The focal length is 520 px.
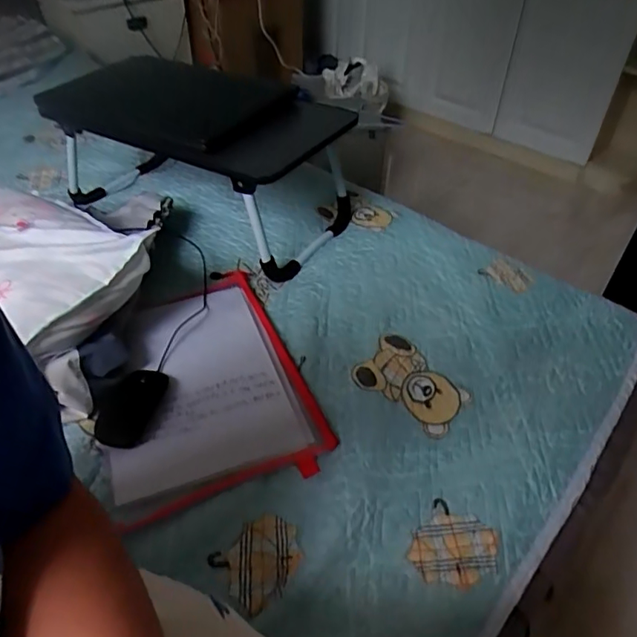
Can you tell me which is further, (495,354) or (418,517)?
(495,354)

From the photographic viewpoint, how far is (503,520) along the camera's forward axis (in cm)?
53.6

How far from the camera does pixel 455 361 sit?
0.71 m

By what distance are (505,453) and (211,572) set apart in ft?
1.12

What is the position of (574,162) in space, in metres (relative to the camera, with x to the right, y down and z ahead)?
(1.032, -0.631, 2.113)

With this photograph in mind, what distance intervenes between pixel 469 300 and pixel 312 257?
25.9 cm

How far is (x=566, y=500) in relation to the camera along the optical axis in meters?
0.56

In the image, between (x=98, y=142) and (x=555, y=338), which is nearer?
(x=555, y=338)

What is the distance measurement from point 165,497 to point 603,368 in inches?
22.28

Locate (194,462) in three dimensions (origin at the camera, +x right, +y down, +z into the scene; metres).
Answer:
(-0.138, 0.160, 0.584)

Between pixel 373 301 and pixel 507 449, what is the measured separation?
28.4cm

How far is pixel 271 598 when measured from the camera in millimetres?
482

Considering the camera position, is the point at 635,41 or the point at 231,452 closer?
the point at 231,452

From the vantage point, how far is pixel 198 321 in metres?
0.74

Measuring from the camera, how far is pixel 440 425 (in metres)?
0.62

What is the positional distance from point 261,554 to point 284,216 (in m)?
0.61

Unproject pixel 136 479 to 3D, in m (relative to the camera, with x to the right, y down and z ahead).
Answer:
(-0.196, 0.173, 0.562)

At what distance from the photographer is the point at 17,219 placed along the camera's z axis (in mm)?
666

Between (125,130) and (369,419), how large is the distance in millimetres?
579

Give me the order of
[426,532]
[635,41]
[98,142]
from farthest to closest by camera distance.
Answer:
[635,41], [98,142], [426,532]

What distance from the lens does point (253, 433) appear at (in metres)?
0.61

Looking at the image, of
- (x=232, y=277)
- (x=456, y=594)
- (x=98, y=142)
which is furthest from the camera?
(x=98, y=142)

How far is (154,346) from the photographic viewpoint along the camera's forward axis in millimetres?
703
